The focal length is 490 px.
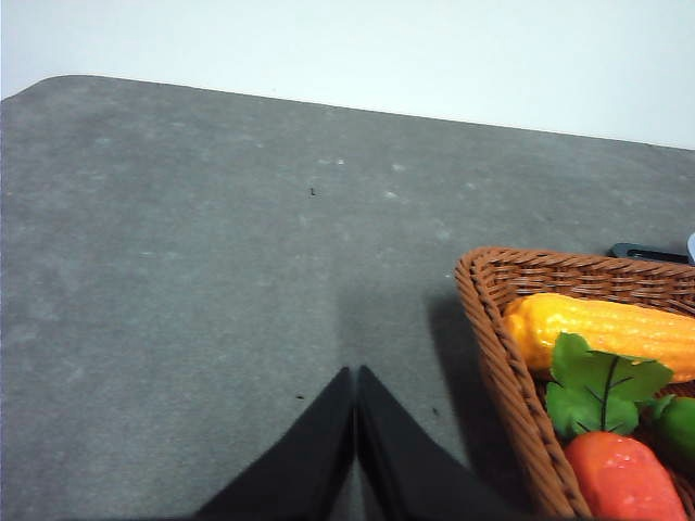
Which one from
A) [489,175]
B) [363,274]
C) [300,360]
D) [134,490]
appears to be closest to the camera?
[134,490]

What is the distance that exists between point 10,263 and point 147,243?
3.32 inches

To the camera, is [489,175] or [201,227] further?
[489,175]

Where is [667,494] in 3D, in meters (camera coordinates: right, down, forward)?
(0.119, 0.091, 0.192)

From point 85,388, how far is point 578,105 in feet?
2.453

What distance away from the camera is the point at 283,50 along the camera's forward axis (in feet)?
2.226

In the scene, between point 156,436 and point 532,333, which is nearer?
point 156,436

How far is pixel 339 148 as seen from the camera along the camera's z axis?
589mm

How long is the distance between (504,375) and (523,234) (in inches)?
11.14

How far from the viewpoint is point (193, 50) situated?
67.1 centimetres

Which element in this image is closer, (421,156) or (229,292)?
(229,292)

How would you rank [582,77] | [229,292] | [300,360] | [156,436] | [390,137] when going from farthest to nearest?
[582,77] → [390,137] → [229,292] → [300,360] → [156,436]

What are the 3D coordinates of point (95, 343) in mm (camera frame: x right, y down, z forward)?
(-150, 47, 279)

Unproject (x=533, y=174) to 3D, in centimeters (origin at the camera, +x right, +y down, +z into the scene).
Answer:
(21.1, -10.5, 60.7)

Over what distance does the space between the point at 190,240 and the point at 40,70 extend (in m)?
0.486

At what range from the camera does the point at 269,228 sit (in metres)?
0.411

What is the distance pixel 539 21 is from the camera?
67.9 cm

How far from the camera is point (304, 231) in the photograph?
41.6cm

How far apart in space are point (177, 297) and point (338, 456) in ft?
0.857

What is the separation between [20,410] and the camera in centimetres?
23.7

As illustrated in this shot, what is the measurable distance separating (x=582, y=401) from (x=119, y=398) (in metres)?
0.224

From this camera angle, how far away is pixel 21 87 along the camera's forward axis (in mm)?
680

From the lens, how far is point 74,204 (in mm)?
396
